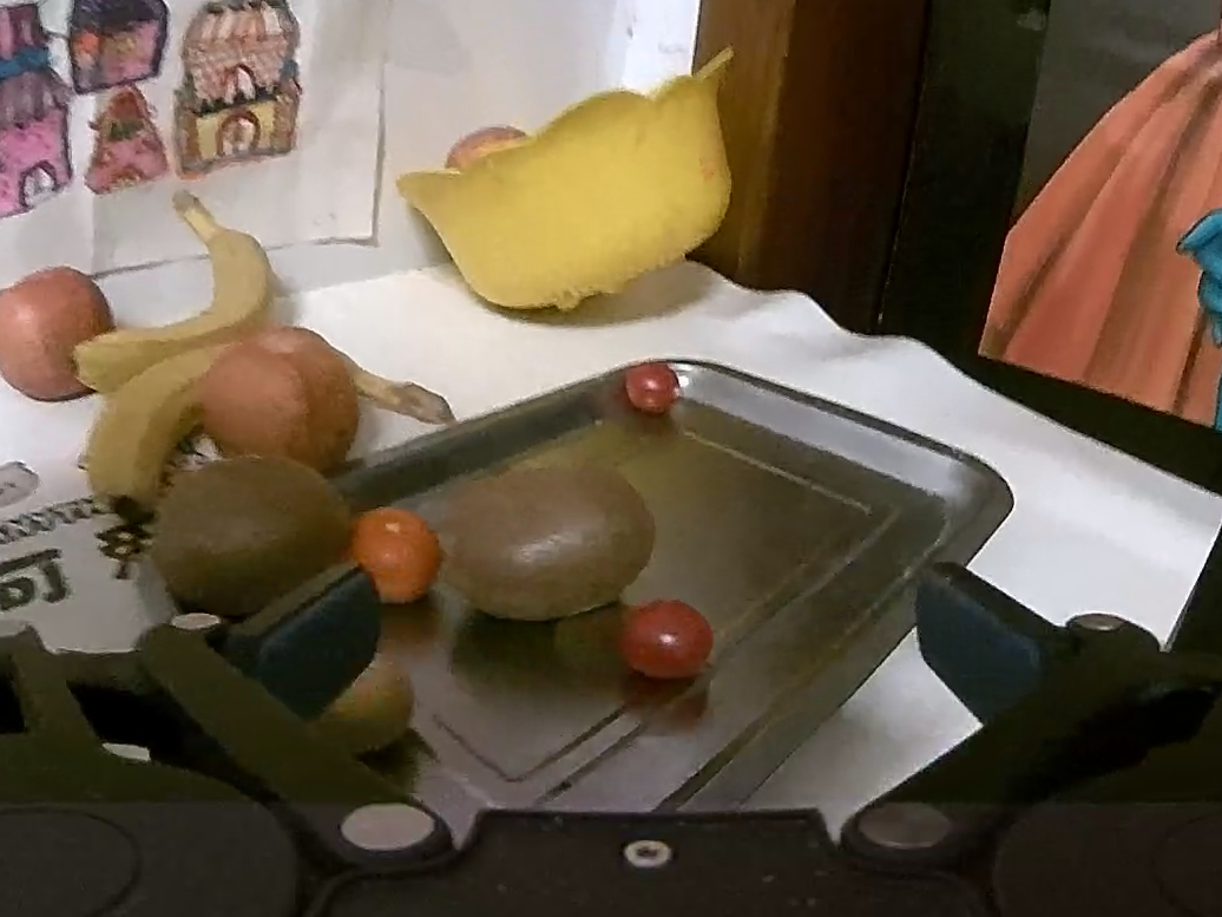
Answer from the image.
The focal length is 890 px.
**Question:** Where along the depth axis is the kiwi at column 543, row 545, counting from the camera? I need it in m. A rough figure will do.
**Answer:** 0.26 metres.

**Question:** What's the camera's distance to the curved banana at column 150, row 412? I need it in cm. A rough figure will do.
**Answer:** 32 centimetres.

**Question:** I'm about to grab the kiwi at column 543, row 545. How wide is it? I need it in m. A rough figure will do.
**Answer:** 0.07 metres.

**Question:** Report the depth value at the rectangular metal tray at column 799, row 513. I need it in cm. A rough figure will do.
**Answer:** 35 centimetres.

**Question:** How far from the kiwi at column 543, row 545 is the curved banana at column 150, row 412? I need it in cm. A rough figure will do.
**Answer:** 18 centimetres.

